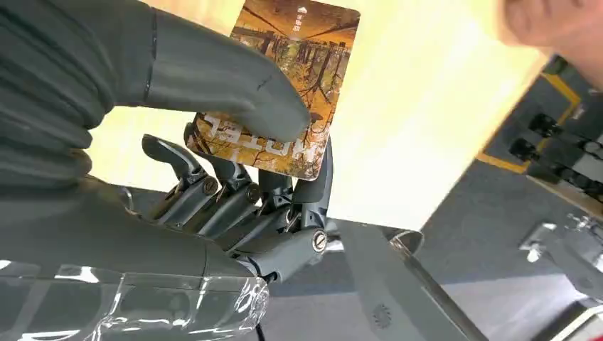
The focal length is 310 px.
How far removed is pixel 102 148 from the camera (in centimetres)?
22.0

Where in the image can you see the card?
(321,71)

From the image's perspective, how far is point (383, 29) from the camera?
10.11 inches

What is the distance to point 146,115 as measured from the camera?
21.9 cm

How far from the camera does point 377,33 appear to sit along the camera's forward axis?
0.844 ft

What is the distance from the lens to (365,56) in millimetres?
264

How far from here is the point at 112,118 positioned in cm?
21.2

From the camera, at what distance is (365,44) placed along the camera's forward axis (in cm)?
25.8
